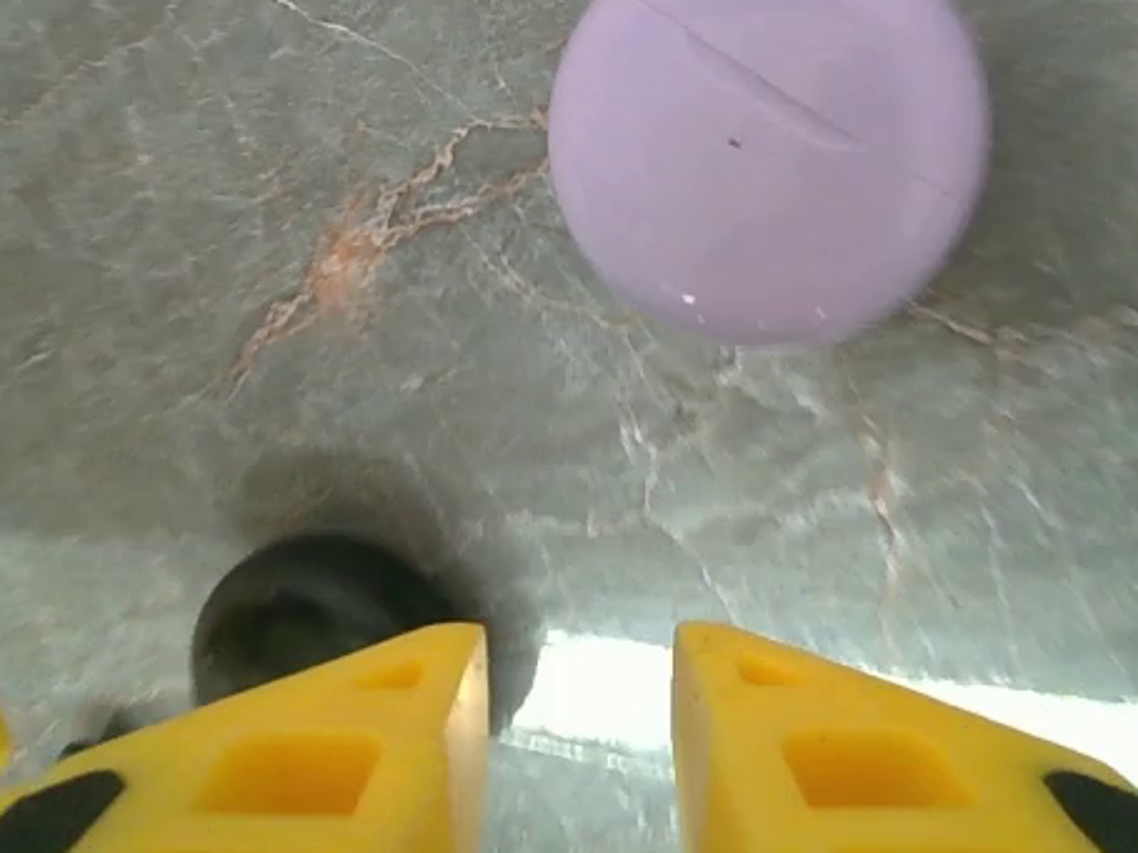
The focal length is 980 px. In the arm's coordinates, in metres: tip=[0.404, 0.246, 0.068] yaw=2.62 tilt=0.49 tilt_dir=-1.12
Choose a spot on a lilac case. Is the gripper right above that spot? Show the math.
Lilac case: at (769, 121)
Spot straight below the gripper: (716, 493)
Error right in the picture ≈ 0.010 m
Error up in the picture ≈ 0.051 m
Picture right, in the arm's axes = (cos(yaw), sin(yaw)) = (cos(2.62), sin(2.62)) = (-0.867, 0.498)
Picture up, in the arm's axes = (-sin(yaw), cos(yaw)) = (-0.498, -0.867)
Move = error right × picture right + error up × picture up = 0.010 × (-0.867, 0.498) + 0.051 × (-0.498, -0.867) = (-0.034, -0.039) m
Target = tip + move = (0.404, 0.246) + (-0.034, -0.039) = (0.370, 0.207) m
Distance to move = √((-0.034)² + (-0.039)²) = 0.052 m
Lined up (within 0.02 m)? 0.052 ≥ 0.02, so no
